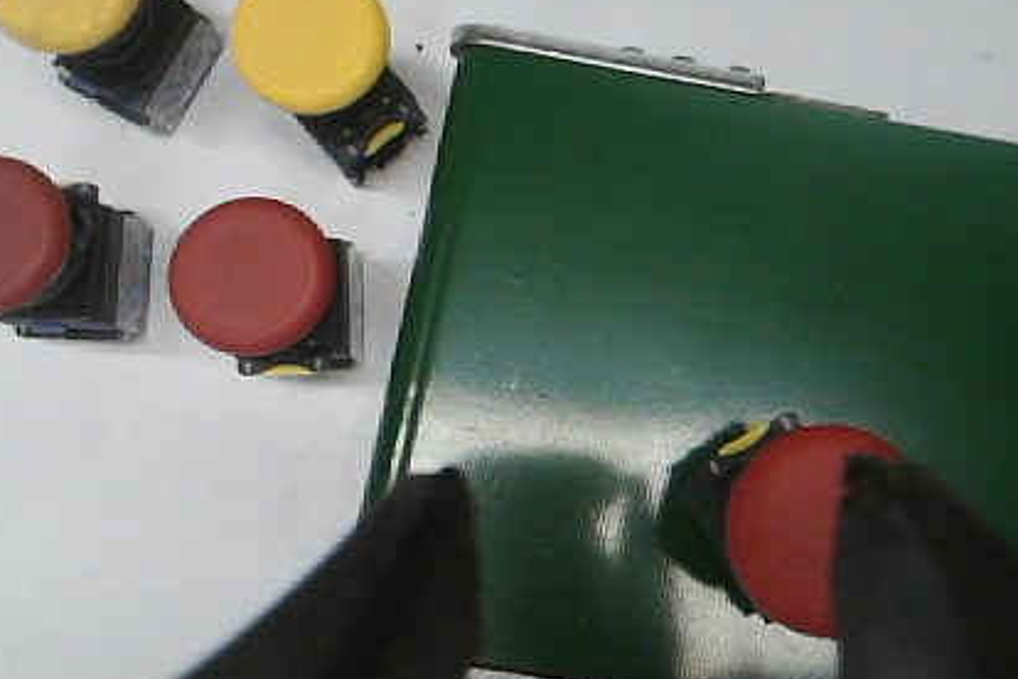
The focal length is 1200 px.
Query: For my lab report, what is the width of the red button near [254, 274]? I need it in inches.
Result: Probably around 1.5 inches.
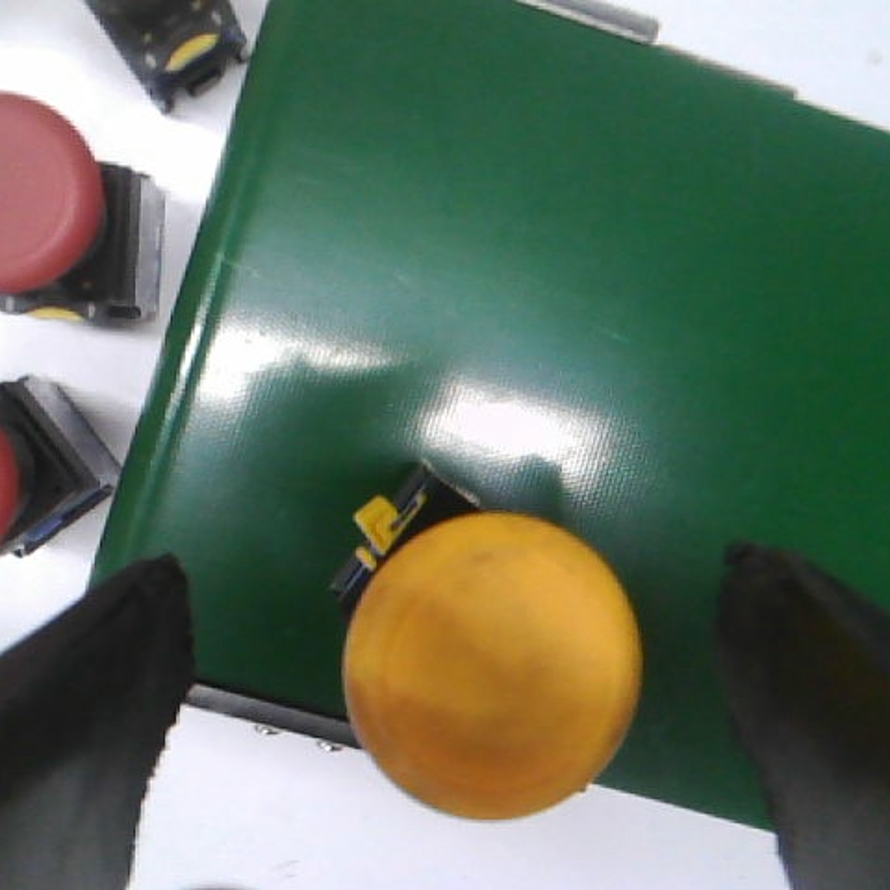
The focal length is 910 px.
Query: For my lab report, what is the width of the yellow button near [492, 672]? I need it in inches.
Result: Probably around 1.7 inches.
